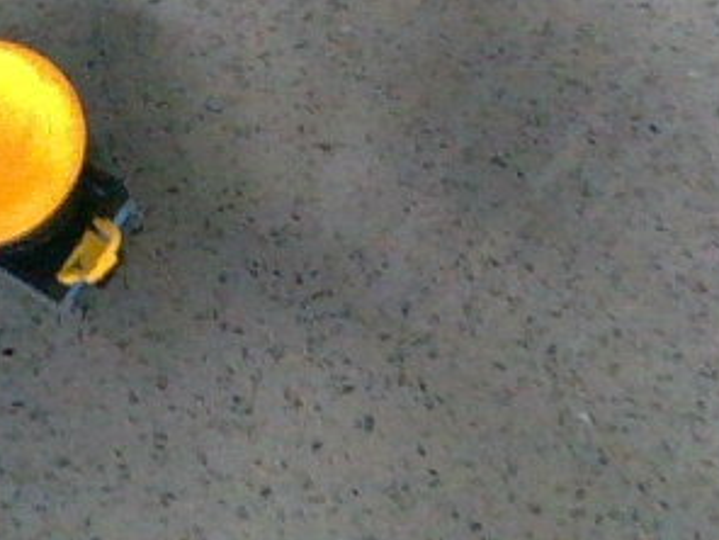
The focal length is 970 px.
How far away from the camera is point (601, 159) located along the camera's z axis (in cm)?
25.0

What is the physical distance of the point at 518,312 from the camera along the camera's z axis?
9.40 inches

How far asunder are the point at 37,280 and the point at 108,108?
0.208 feet

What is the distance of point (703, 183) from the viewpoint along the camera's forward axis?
251 millimetres

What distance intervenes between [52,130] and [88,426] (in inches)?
3.37

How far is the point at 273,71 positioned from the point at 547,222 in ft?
0.261

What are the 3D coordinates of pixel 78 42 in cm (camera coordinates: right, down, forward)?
(-7.4, -6.0, 24.7)

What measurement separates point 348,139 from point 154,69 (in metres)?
0.054

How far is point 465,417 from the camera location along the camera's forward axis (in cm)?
23.2

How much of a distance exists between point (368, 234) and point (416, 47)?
0.053 meters

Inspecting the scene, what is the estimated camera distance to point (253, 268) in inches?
9.29

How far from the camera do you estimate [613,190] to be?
0.248m

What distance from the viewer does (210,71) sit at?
247mm

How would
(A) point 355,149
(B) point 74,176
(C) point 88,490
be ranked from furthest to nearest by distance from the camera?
(A) point 355,149 > (C) point 88,490 > (B) point 74,176

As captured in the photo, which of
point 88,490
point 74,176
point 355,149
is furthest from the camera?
point 355,149

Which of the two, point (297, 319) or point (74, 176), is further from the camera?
point (297, 319)

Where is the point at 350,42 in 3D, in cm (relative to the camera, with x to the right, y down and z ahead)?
(-0.2, -6.0, 25.3)

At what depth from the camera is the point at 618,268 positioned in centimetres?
24.3

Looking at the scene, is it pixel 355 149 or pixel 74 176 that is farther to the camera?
pixel 355 149

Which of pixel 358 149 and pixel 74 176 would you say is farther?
pixel 358 149

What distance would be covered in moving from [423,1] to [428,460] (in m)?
0.119

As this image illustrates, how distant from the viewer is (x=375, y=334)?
235 millimetres

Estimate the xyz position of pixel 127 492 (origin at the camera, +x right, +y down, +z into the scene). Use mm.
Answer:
(-53, 51, 221)
